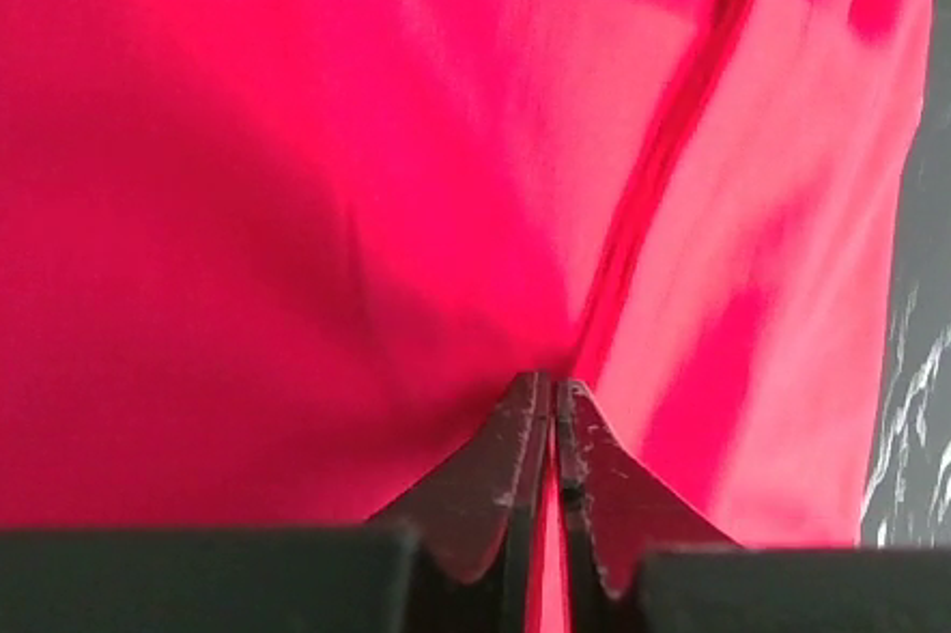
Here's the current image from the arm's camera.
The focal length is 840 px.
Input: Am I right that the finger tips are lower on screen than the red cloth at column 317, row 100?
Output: yes
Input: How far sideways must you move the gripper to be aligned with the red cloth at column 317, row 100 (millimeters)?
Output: 31 mm left
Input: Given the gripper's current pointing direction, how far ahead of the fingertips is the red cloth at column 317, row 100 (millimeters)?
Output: roughly 9 mm
